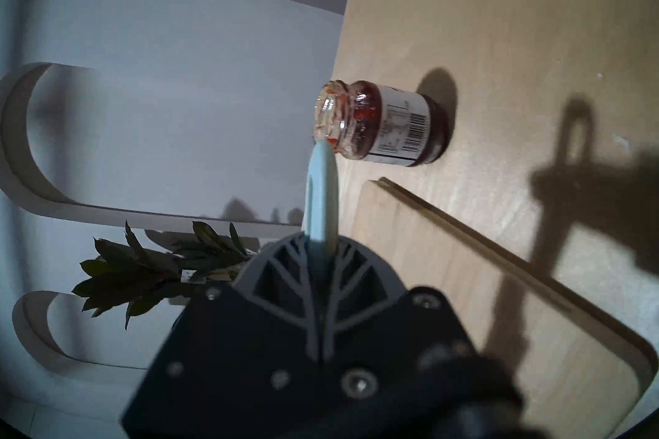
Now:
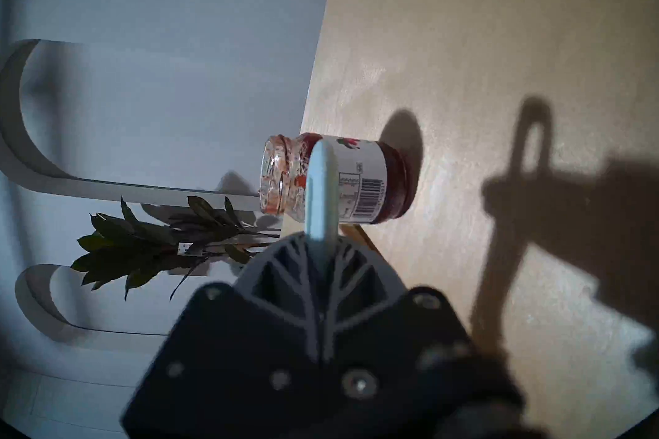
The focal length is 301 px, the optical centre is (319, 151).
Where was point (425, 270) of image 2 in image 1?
[471, 192]
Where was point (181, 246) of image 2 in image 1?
[185, 273]
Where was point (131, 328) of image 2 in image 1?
[129, 362]
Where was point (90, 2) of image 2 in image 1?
[103, 28]
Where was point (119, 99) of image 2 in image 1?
[127, 125]
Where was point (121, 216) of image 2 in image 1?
[124, 242]
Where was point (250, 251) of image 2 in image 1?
hidden
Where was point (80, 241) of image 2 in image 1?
[83, 265]
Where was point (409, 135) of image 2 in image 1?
[443, 87]
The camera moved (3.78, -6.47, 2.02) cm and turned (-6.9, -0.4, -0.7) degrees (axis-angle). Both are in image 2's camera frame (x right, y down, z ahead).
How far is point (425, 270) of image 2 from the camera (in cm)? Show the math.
In image 1: (471, 192)
Lens distortion: small
With the camera's turn undone = (471, 192) rotated by (6.9, 0.4, 0.7) degrees = (472, 157)
Disparity in y = 157 - 270 = -113 px
Pixels from centre = 157 - 151 = 6 px
Depth = (focal length * move down - pixels from centre * move ahead) / disparity = (301 * (-6.47) - 6 * 2.02) / (-113) = (-1947.47 - 12.12) / (-113) = -1959.59 / (-113) = 17.3 cm
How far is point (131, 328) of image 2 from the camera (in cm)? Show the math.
In image 1: (129, 362)
Lens distortion: too large to triangulate
Estimated depth ~ 203.3 cm
